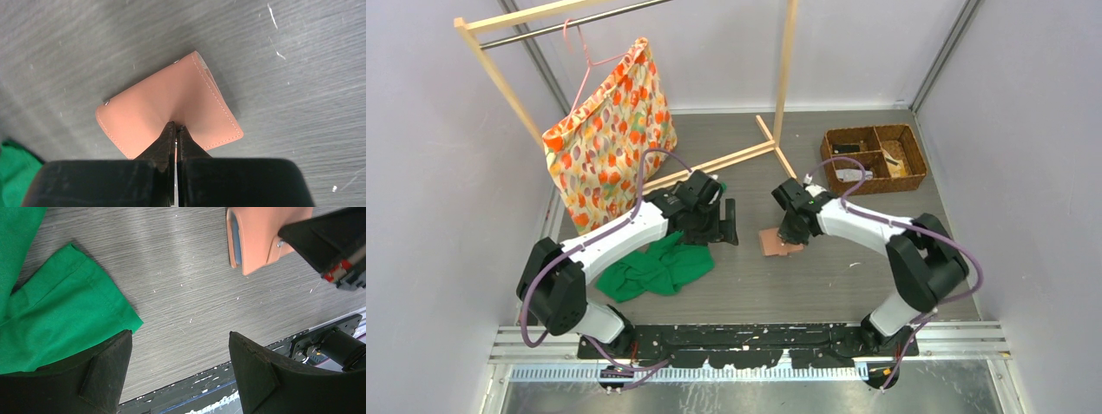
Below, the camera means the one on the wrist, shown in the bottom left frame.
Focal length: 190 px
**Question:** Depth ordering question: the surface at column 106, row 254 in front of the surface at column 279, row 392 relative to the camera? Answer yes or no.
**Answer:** No.

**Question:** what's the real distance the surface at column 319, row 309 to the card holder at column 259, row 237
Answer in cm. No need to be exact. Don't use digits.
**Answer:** Twenty-six centimetres.

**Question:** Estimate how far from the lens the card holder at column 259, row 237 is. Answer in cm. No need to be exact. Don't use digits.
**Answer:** Twenty-one centimetres.

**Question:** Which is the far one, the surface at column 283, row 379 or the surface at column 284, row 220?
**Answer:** The surface at column 284, row 220.

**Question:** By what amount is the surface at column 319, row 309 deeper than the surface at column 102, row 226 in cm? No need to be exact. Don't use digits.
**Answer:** Twenty centimetres.

